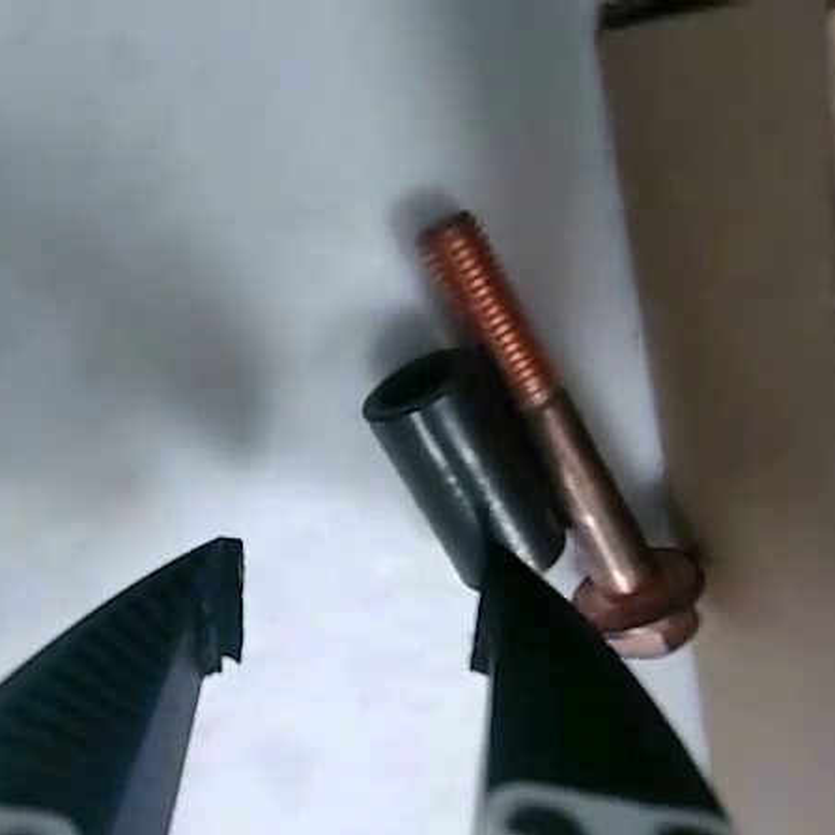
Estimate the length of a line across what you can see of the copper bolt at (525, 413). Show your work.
Real size: about 7.7 cm
Edges: (420, 250), (677, 647)
Apparent size = sqrt((677 - 420)^2 + (647 - 250)^2) = 473 px
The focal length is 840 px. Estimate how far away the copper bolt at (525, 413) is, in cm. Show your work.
Distance from the camera = focal length * real size / apparent size = 840 * 7.7 / 473 = 13.7 cm
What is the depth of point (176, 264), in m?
0.124
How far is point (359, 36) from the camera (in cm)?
11.2
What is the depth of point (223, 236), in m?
0.123
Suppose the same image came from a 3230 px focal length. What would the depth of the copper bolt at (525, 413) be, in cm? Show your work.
Distance from the camera = focal length * real size / apparent size = 3230 * 7.7 / 473 = 52.6 cm
